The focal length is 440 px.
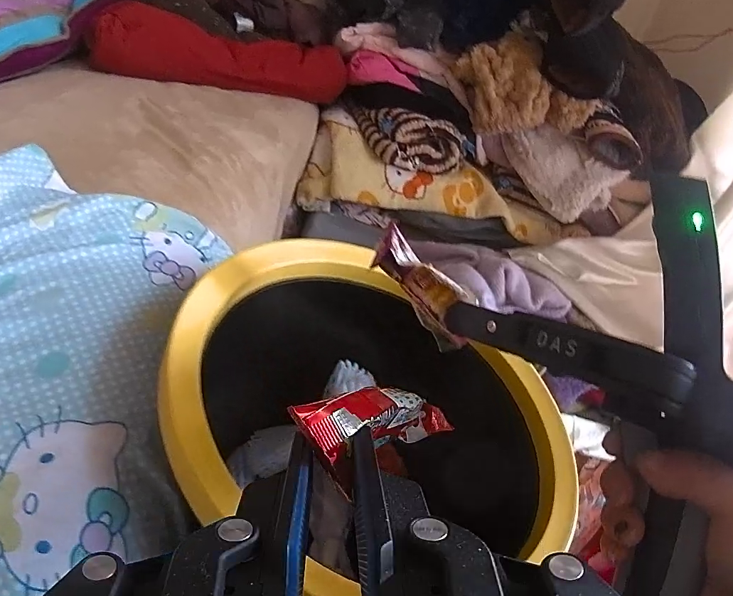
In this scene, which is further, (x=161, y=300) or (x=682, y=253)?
(x=161, y=300)

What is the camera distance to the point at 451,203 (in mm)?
858

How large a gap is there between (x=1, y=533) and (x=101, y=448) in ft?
0.230

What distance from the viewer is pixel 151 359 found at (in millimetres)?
232

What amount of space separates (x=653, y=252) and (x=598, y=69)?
14.51 inches

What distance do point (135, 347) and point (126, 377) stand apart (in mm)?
22

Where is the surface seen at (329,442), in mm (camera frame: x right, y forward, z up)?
(-11, 124, -42)

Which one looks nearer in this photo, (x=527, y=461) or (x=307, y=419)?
(x=307, y=419)

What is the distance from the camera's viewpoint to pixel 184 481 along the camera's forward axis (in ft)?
0.498

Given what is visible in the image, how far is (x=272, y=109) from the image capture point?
0.688m

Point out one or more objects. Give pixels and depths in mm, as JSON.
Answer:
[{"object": "red snack wrapper", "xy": [370, 420], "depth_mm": 139}, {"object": "yellow-rimmed black bin", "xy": [184, 402], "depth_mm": 171}]

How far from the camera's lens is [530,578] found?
0.065m

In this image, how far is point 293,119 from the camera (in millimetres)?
725

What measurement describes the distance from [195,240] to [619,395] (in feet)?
1.078

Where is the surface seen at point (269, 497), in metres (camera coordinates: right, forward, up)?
(-0.021, 0.087, -0.043)

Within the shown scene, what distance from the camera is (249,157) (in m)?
0.516

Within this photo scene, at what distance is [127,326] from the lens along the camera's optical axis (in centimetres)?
23.5

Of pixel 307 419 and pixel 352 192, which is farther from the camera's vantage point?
pixel 352 192
